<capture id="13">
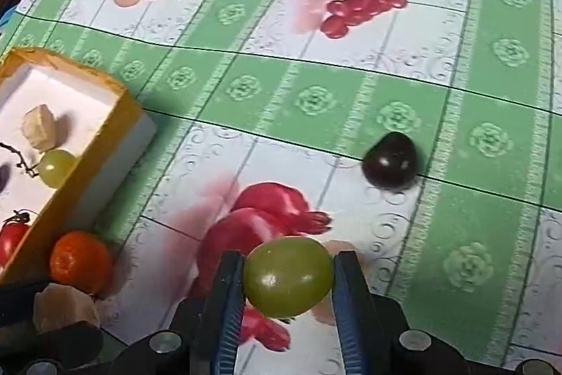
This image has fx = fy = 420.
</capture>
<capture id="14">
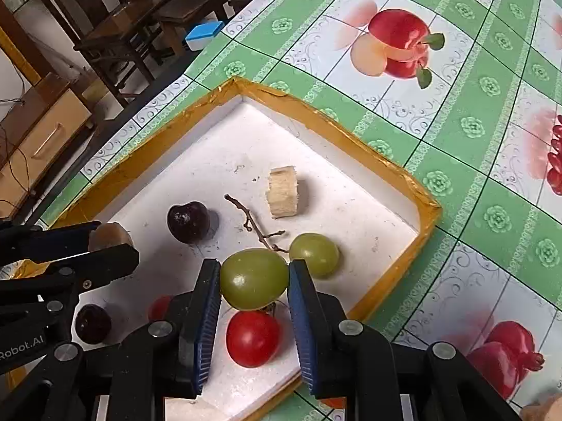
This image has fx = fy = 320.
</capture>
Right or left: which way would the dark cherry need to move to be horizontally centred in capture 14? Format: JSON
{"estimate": "right"}

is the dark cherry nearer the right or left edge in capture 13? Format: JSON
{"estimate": "right"}

